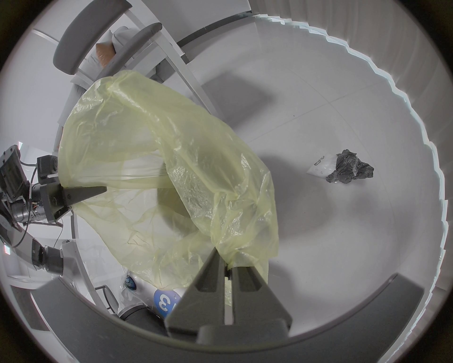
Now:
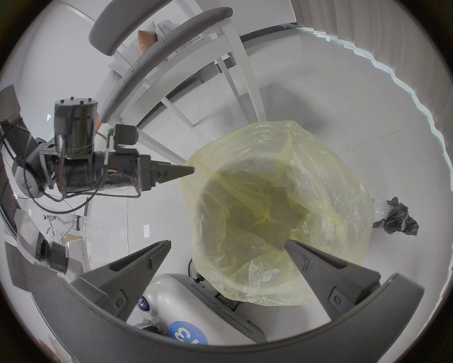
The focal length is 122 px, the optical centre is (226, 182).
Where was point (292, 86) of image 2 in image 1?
[242, 72]
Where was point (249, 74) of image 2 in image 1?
[185, 71]
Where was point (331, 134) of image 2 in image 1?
[277, 107]
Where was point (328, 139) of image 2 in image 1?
[274, 113]
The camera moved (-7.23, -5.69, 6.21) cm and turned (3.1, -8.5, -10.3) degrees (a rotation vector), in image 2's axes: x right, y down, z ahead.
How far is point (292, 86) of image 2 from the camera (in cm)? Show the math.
In image 1: (242, 72)
Lens distortion: too large to triangulate
Depth by eye ~ 49.5 cm
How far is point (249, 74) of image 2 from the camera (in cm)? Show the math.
In image 1: (185, 71)
Lens distortion: too large to triangulate
Depth by eye ~ 22.9 cm
